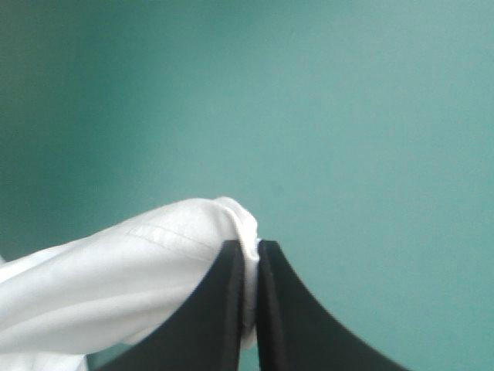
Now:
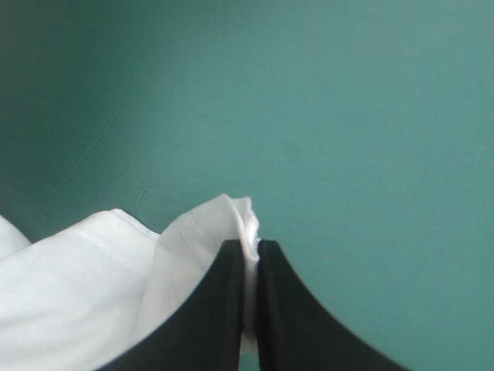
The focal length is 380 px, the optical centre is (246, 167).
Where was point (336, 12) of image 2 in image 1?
[300, 90]
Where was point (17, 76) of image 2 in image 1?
[80, 145]
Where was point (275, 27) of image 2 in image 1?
[258, 103]
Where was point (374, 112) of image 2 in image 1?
[330, 160]
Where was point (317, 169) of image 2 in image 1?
[290, 202]
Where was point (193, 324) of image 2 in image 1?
on the gripper
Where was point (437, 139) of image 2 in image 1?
[376, 178]
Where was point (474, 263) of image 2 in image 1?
[405, 267]
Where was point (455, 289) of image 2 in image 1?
[392, 285]
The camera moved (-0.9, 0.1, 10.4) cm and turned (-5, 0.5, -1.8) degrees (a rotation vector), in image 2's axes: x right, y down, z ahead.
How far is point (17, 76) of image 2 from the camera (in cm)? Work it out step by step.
Match in image 1: (80, 145)
Lens distortion: small
Corrected for the turn = (80, 145) rotated by (5, -0.5, 1.8) degrees = (76, 106)
Disparity in x = 76 - 17 = 59 px
Pixels from centre = 76 - 246 = -170 px
Depth = (focal length · move right - pixels from centre · move ahead) / disparity = (380 · (-0.9) - (-170) · 10.4) / 59 = (-342 - (-1768)) / 59 = 1426 / 59 = 24.2 cm
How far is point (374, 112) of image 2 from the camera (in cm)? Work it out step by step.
Match in image 1: (330, 160)
Lens distortion: small
Corrected for the turn = (330, 160) rotated by (5, -0.5, 1.8) degrees = (328, 129)
Disparity in x = 328 - 374 = -46 px
Pixels from centre = 328 - 246 = 82 px
Depth = (focal length · move right - pixels from centre · move ahead) / disparity = (380 · (-0.9) - 82 · 10.4) / (-46) = (-342 - 852.8) / (-46) = -1194.8 / (-46) = 26.0 cm
